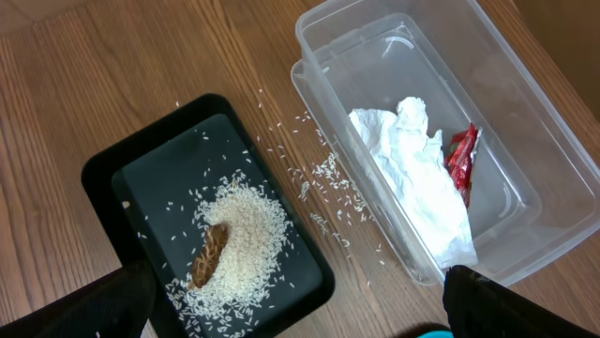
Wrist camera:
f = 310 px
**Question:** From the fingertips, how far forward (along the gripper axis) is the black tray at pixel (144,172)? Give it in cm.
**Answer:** 26.6

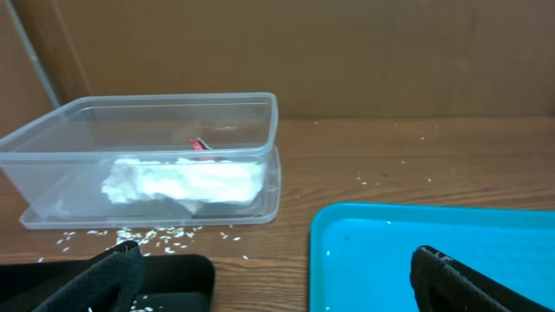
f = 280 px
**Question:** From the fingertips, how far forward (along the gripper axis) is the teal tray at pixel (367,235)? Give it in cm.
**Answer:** 17.8

